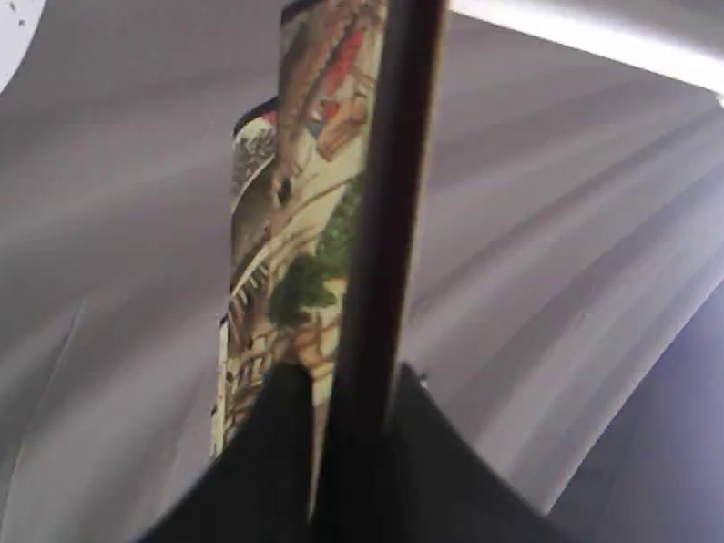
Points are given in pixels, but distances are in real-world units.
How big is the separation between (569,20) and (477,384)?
3.550ft

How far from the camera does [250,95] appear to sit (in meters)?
1.16

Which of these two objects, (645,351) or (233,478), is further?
(645,351)

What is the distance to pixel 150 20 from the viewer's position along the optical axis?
43.14 inches

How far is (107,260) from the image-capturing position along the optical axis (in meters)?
1.21

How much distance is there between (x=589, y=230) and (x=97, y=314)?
765mm

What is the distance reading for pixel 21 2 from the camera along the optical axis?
31.6 cm

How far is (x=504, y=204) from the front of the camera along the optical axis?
4.179 ft

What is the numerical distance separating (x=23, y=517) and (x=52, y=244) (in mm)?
441

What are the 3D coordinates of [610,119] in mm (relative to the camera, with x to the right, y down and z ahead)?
(373, -229, 1247)

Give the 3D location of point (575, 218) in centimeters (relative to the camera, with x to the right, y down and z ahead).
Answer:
(32.9, -8.3, 128.6)

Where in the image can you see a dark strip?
(379, 250)

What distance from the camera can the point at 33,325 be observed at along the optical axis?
1220 millimetres

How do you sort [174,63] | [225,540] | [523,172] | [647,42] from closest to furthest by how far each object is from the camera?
[225,540] < [647,42] < [174,63] < [523,172]

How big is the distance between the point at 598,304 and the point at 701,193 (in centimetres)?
22.6

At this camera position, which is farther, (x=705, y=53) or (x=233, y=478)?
(x=705, y=53)

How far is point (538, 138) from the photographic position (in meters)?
1.25

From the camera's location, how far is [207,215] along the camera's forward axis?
1.22 meters
